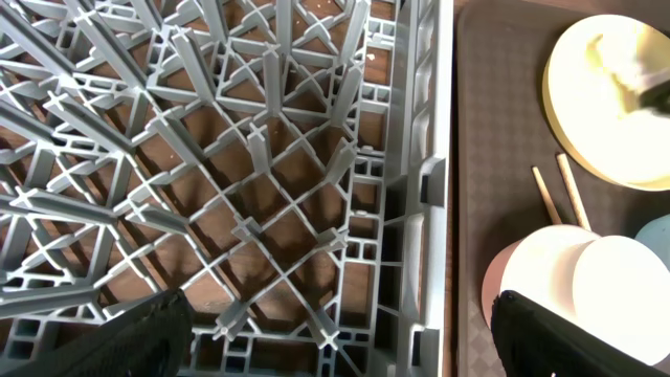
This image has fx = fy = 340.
### How far into the scene is pixel (137, 214), counting from the camera?
A. 31.3 centimeters
B. 5.7 centimeters
C. 10.0 centimeters
D. 17.7 centimeters
D

### Please tell me the depth of pixel (96, 78) as seen from the camera.
A. 12.1 centimeters
B. 26.1 centimeters
B

### Work out how much farther pixel (519, 31) lies from the camera than pixel (269, 357) does.
A. 1.0 centimeters
B. 4.8 centimeters
C. 2.2 centimeters
D. 10.3 centimeters
D

### Distance from camera: which is greater, pixel (34, 295) or pixel (593, 163)?
A. pixel (34, 295)
B. pixel (593, 163)
B

### How far from the camera would you say pixel (173, 312) is?
A. 4.5 centimeters
B. 9.0 centimeters
B

